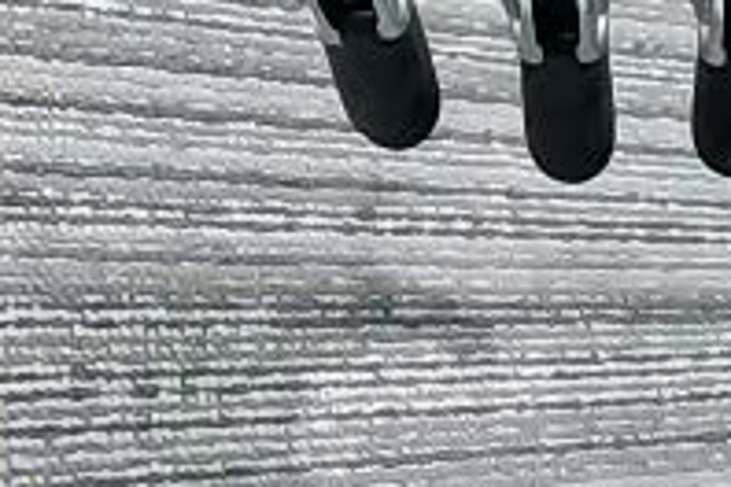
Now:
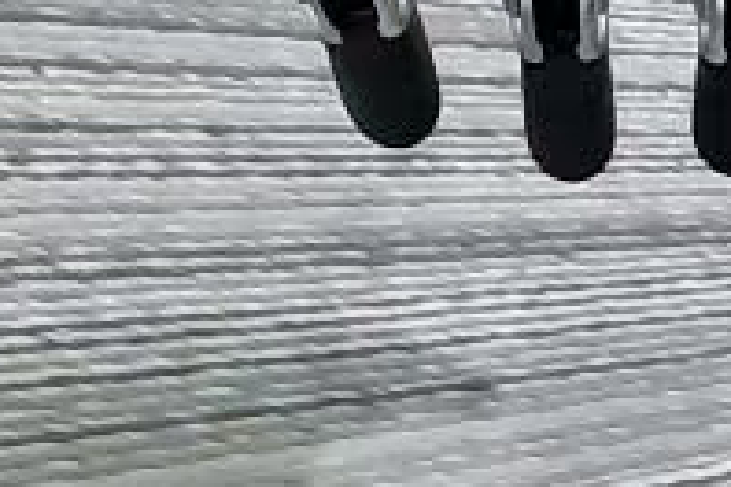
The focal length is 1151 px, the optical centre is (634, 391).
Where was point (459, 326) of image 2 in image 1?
[699, 384]
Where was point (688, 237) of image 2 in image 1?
out of view
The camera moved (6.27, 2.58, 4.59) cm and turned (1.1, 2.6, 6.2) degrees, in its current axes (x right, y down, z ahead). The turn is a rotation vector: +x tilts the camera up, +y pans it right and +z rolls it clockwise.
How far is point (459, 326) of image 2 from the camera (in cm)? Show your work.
In image 1: (699, 384)
Lens distortion: small
Corrected for the turn = (699, 384) rotated by (-1.1, -2.6, -6.2) degrees = (647, 402)
Shift in x = 647 - 459 = 188 px
Pixels from centre = 647 - 634 = 13 px
Depth = (focal length * move right - pixels from centre * move ahead) / shift = (1151 * 6.27 - 13 * 4.59) / 188 = (7216.77 - 59.67) / 188 = 7157.1 / 188 = 38.1 cm
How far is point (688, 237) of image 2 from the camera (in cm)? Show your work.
In image 1: out of view, so can't triangulate
Estimated depth ~ 44.3 cm
